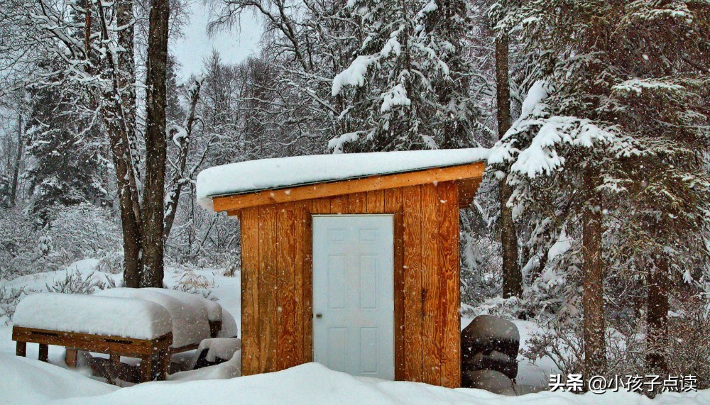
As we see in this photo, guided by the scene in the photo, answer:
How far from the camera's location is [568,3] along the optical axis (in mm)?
5793

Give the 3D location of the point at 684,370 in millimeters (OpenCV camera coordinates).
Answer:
(4120, 2106, 5633)

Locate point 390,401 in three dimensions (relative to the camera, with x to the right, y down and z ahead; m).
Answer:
(0.34, 1.87, 4.21)

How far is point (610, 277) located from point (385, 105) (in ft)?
18.3

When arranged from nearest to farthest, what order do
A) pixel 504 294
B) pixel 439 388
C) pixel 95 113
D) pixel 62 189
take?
1. pixel 439 388
2. pixel 95 113
3. pixel 504 294
4. pixel 62 189

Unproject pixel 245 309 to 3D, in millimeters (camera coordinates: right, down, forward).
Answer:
(-1298, 1269, 5324)

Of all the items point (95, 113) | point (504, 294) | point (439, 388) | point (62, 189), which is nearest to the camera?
point (439, 388)

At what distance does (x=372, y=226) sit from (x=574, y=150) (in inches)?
116

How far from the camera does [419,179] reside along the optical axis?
17.1 feet

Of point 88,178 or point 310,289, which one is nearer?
point 310,289

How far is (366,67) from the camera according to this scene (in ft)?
34.5

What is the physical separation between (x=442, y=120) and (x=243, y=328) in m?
7.54

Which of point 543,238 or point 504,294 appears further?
point 504,294

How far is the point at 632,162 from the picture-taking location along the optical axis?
5828 mm

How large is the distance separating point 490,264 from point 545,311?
4966 mm

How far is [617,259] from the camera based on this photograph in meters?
6.37

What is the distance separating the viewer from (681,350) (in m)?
5.69

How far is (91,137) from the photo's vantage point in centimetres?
1389

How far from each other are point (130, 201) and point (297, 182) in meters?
6.13

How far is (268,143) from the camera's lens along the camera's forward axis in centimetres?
1619

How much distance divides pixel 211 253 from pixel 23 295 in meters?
8.27

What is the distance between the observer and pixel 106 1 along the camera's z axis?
9.19 metres

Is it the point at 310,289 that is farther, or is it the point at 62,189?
the point at 62,189
